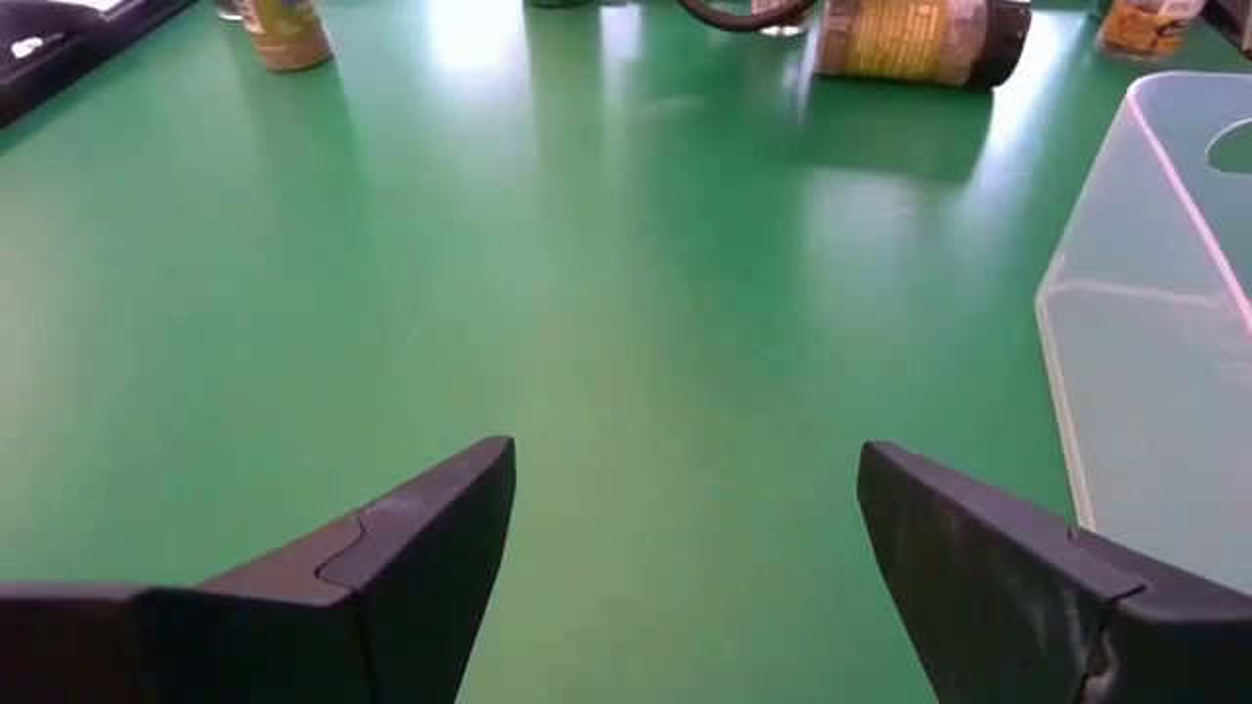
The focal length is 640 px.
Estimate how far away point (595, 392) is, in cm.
22.4
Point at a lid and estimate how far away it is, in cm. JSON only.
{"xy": [992, 67], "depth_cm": 33.7}
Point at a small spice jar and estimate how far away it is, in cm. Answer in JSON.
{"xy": [945, 42], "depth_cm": 33.4}
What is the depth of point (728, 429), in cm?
21.2
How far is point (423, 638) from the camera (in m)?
0.072
